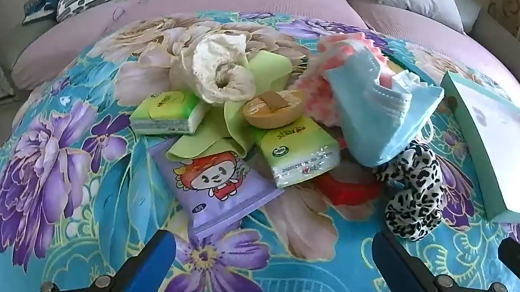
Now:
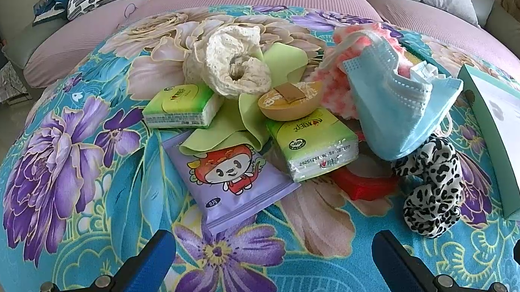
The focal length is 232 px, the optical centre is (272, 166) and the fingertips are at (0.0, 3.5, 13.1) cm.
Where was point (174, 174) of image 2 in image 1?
[160, 180]
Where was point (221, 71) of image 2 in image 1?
[207, 79]
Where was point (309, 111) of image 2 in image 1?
[293, 118]
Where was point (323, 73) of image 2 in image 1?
[307, 81]
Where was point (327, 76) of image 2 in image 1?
[311, 84]
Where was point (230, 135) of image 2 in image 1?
[215, 142]
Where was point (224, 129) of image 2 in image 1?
[209, 136]
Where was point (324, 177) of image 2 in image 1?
[307, 183]
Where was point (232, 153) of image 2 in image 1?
[217, 159]
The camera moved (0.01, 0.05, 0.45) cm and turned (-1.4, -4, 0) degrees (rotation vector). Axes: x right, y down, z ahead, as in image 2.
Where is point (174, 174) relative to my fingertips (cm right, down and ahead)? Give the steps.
Same point in image 1: (160, 180)
Lens distortion: small
Without the rotation = (160, 180) rotated by (1.4, 4, 0) degrees = (179, 174)
Disparity in x = 179 - 174 = 5 px, too small to triangulate
Depth ~ 16.5 cm
Right of the camera ~ -7.5 cm
Down from the camera ~ 0.6 cm
From the fingertips = (right, down, depth) - fingertips = (-7.5, 0.6, 16.5) - (0.0, 3.5, 13.1) = (-7.5, -2.9, 3.4) cm
If I closed now, would that point be between the fingertips? no
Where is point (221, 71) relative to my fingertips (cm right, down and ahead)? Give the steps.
Same point in image 1: (207, 79)
Lens distortion: small
Without the rotation = (207, 79) rotated by (1.4, 4, 0) degrees = (224, 74)
Disparity in x = 224 - 221 = 3 px, too small to triangulate
Depth ~ 16.7 cm
Right of the camera ~ -4.0 cm
Down from the camera ~ -7.4 cm
From the fingertips = (right, down, depth) - fingertips = (-4.0, -7.4, 16.7) - (0.0, 3.5, 13.1) = (-4.0, -10.9, 3.6) cm
If I closed now, would that point be between the fingertips? no
